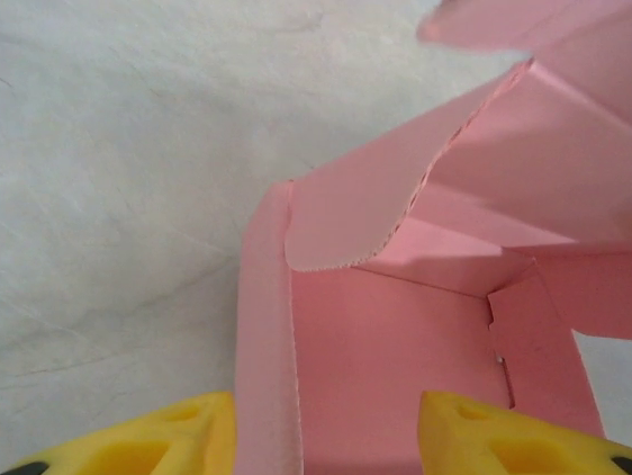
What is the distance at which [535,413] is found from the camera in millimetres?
211

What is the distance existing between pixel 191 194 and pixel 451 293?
0.15 metres

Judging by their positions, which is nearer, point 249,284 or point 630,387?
point 249,284

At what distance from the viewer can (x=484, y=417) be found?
0.08m

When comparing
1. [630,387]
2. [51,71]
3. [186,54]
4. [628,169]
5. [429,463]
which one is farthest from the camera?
[630,387]

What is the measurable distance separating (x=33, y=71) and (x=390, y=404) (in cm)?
22.1

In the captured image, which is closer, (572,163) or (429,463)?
(429,463)

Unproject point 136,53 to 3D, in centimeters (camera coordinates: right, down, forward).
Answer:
(-9.3, -9.5, 23.1)

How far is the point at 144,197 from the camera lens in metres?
0.20

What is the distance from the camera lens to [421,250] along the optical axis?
0.21 metres

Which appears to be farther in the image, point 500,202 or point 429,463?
point 500,202

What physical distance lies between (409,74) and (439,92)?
2.6 cm

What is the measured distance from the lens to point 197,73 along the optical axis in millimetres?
242

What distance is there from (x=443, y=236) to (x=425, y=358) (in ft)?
0.20

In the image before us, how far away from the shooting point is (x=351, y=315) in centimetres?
20.8

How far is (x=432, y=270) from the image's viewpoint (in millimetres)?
223

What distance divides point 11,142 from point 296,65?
0.16m

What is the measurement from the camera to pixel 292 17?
300 millimetres

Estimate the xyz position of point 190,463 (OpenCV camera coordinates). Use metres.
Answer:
(-0.019, 0.034, 0.065)

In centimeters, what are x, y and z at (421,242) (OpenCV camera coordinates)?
(4.8, 0.2, 20.3)

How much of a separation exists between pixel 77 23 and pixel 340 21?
0.569ft

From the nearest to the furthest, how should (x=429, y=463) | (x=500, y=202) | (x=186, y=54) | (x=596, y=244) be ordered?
1. (x=429, y=463)
2. (x=500, y=202)
3. (x=596, y=244)
4. (x=186, y=54)

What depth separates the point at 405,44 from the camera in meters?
0.34
